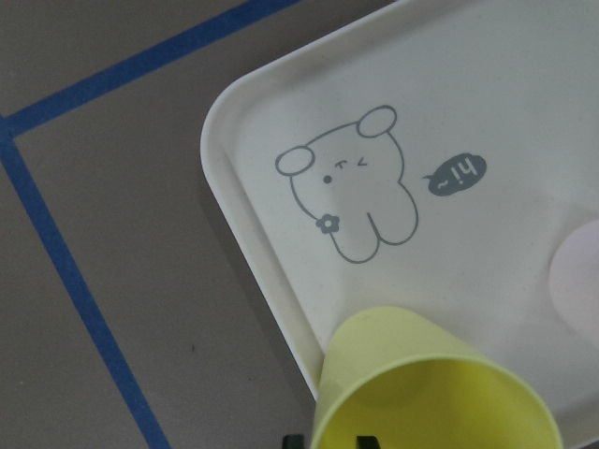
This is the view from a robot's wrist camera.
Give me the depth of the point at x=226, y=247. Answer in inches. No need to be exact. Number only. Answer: 8
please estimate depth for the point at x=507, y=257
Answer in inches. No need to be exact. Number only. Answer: 8
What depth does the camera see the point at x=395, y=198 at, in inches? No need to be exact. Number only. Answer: 8
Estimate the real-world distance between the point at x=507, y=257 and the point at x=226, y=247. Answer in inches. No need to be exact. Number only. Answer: 5
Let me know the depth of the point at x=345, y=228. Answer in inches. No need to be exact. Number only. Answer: 8
